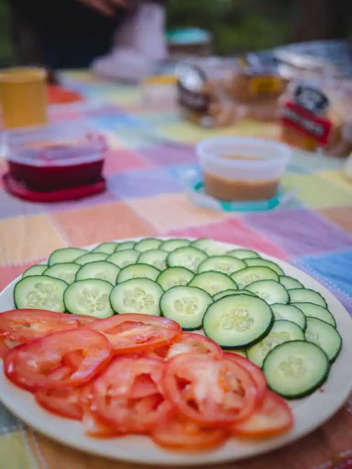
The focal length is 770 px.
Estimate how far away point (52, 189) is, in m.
0.846
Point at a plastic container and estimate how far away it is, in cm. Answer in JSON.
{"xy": [55, 156], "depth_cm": 84.7}
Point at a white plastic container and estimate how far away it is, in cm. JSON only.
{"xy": [242, 167], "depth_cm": 81.7}
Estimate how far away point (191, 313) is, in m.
0.587
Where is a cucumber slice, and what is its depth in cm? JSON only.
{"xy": [237, 320], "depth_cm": 56.9}
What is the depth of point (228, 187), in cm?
83.5
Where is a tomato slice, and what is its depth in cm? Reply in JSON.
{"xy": [51, 357], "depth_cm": 53.7}
